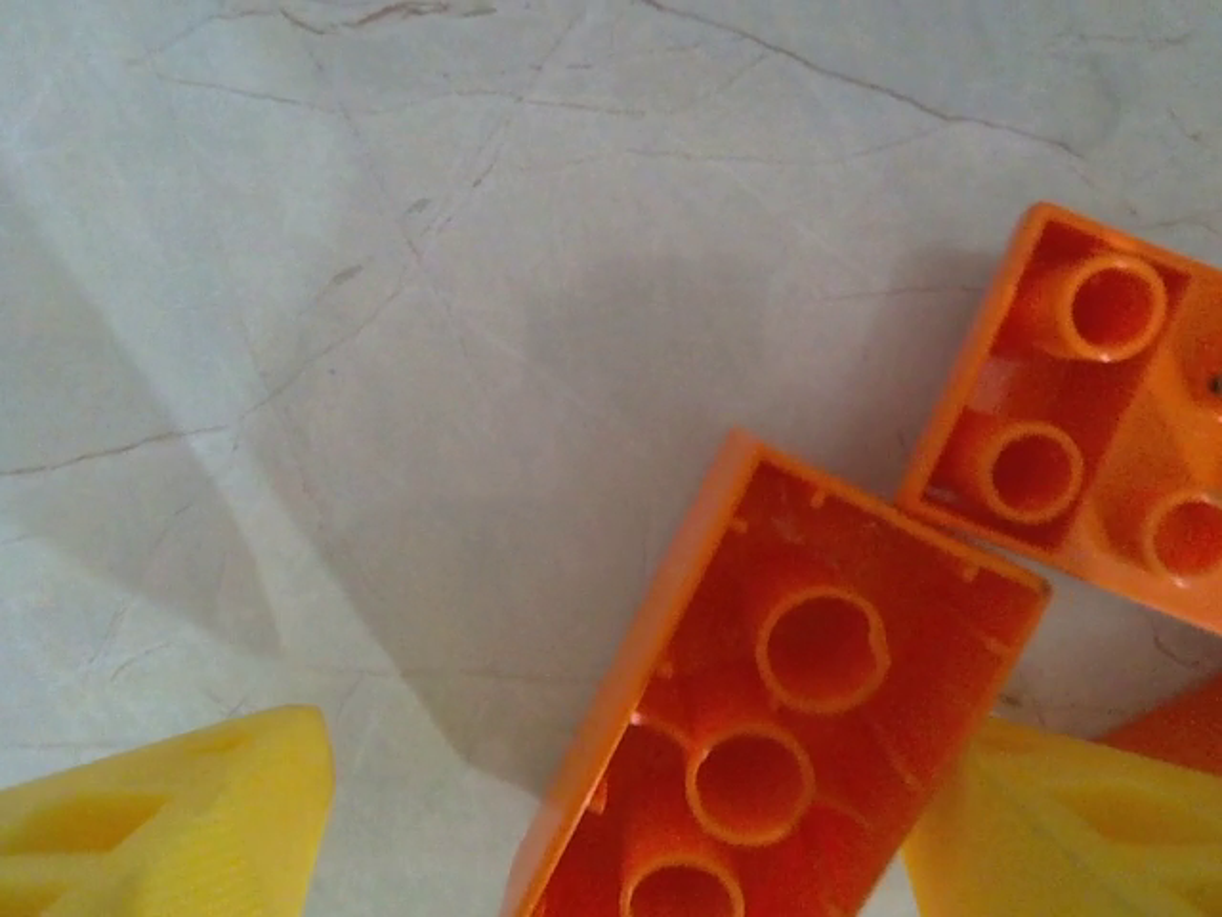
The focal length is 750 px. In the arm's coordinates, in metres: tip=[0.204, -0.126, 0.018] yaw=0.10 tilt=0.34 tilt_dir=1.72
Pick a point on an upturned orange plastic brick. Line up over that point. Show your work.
Upturned orange plastic brick: pixel (783, 707)
Where the gripper would land: (606, 744)
Error right in the picture ≈ 0.018 m
Error up in the picture ≈ 0.012 m
Picture right, in the arm's axes = (cos(yaw), sin(yaw)) = (cos(0.10), sin(0.10)) = (0.995, 0.100)
Picture up, in the arm's axes = (-sin(yaw), cos(yaw)) = (-0.100, 0.995)
Move = error right · picture right + error up · picture up = 0.018 · (0.995, 0.100) + 0.012 · (-0.100, 0.995) = (0.017, 0.014) m
New position = tip + move = (0.204, -0.126) + (0.017, 0.014) = (0.221, -0.112) m
Distance to move = √(0.017² + 0.014²) = 0.022 m
Lined up before moving (within 0.02 m)? 0.022 ≥ 0.02, so no
